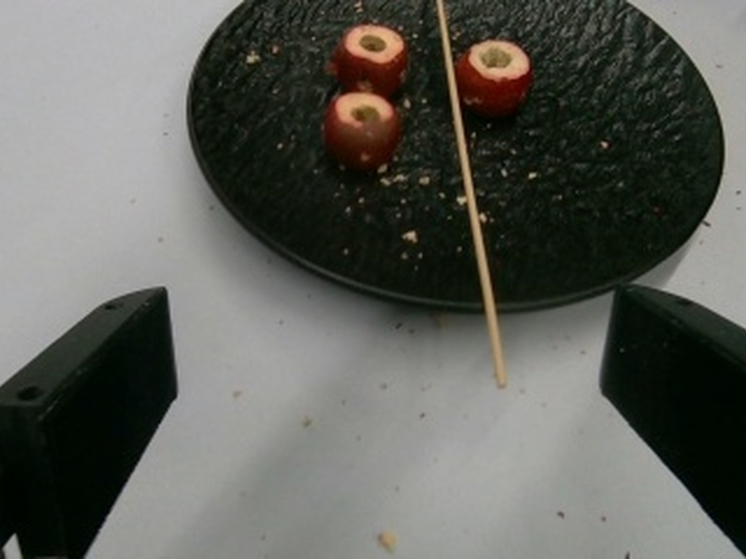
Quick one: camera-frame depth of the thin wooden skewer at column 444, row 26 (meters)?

0.235 m

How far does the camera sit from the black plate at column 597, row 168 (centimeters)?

19.4 cm

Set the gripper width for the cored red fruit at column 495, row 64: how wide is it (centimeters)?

2.9 cm

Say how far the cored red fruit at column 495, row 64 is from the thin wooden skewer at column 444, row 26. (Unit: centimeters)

4.1 cm

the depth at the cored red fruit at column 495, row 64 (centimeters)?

21.0 cm

